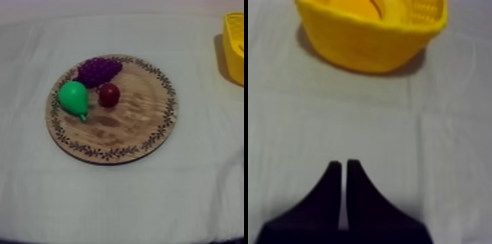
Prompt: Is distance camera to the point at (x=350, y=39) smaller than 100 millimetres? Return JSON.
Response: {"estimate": false}

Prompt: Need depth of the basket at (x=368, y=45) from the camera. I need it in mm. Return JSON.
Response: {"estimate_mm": 254}

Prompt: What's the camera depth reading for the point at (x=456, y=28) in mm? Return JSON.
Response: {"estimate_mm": 397}

